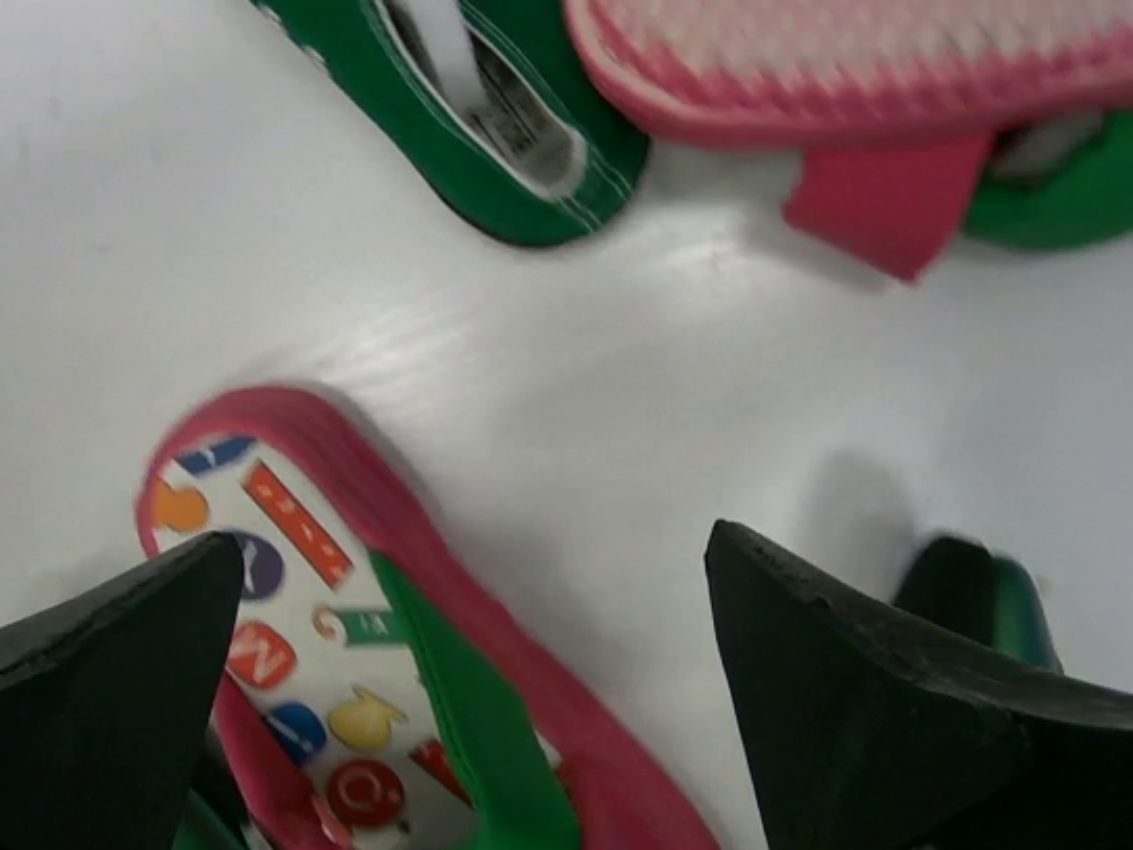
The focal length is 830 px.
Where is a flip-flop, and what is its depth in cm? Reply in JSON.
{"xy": [387, 694], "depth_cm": 26.1}
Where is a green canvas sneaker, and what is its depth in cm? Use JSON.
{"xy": [439, 30], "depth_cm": 20.4}
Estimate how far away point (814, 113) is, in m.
0.176
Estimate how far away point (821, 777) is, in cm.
9.6
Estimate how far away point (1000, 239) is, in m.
0.216
